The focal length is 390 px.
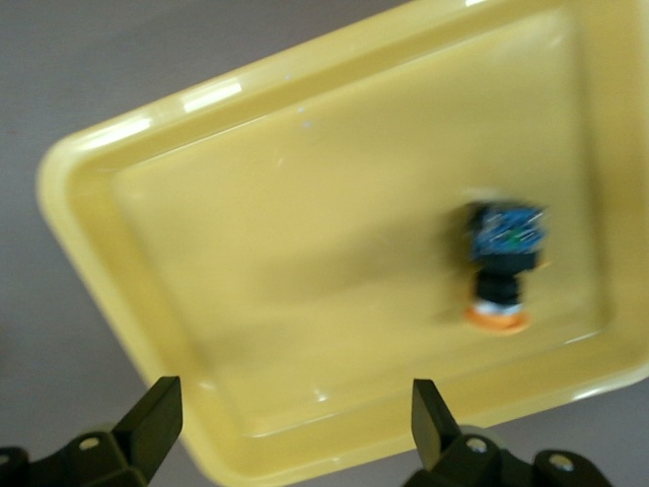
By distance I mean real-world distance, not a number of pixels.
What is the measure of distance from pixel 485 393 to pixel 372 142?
0.635 feet

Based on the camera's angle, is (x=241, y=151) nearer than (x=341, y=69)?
No

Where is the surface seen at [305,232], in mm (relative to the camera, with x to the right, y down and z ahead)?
(-14, -8, 250)

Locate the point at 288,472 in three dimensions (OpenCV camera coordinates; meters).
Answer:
(-0.028, 0.164, 0.281)

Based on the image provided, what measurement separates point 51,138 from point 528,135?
0.933 feet

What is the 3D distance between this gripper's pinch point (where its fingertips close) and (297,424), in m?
0.16

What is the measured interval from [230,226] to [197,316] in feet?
0.23

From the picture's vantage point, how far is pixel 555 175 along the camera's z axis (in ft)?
0.80

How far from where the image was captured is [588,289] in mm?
270

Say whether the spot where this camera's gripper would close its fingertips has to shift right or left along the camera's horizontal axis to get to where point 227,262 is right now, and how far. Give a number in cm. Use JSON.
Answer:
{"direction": "left", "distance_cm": 5.4}

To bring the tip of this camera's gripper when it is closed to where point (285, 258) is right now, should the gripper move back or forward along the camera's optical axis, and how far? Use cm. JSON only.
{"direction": "forward", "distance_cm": 9.1}

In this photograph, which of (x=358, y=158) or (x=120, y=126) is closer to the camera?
(x=120, y=126)

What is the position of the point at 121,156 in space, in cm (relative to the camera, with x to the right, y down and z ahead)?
(-11.6, -5.0, 22.0)

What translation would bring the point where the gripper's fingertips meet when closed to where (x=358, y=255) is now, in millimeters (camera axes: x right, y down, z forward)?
(31, -53, 92)

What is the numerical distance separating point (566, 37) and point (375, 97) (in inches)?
4.33

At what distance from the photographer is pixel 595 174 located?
0.24 metres

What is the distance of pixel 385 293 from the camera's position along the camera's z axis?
10.43 inches

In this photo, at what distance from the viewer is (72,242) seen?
0.722ft

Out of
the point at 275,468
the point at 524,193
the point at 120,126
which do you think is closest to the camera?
the point at 120,126

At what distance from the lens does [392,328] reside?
0.27 m

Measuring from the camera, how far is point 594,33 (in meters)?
0.21

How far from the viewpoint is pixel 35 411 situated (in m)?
0.29

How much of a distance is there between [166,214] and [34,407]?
187 millimetres

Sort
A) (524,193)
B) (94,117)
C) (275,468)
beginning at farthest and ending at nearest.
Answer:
(275,468)
(524,193)
(94,117)

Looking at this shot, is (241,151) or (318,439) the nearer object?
(241,151)

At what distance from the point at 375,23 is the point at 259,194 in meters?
0.11

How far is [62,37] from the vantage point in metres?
0.21
